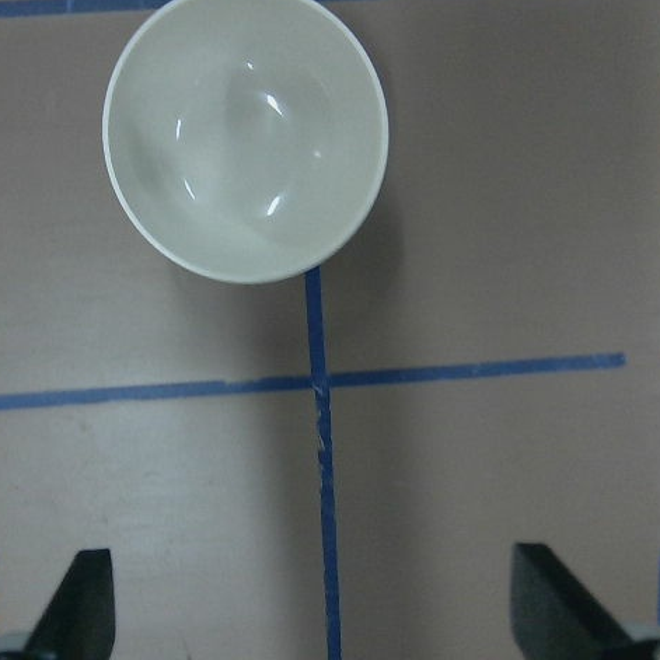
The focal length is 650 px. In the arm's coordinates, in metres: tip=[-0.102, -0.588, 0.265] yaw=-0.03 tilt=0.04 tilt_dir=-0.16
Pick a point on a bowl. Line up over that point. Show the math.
Bowl: at (245, 119)
Going straight down, the gripper lands at: (263, 365)
Gap right in the picture ≈ -0.008 m
Gap up in the picture ≈ 0.157 m
Picture right, in the arm's axes = (cos(yaw), sin(yaw)) = (cos(-0.03), sin(-0.03)) = (1.000, -0.030)
Picture up, in the arm's axes = (-sin(yaw), cos(yaw)) = (0.030, 1.000)
Move = gap right × picture right + gap up × picture up = -0.008 × (1.000, -0.030) + 0.157 × (0.030, 1.000) = (-0.003, 0.157) m
Goal = tip + move = (-0.102, -0.588) + (-0.003, 0.157) = (-0.105, -0.431) m
Distance to move = √((-0.003)² + 0.157²) = 0.157 m
Lined up to begin with (within 0.02 m)? 0.157 ≥ 0.02, so no
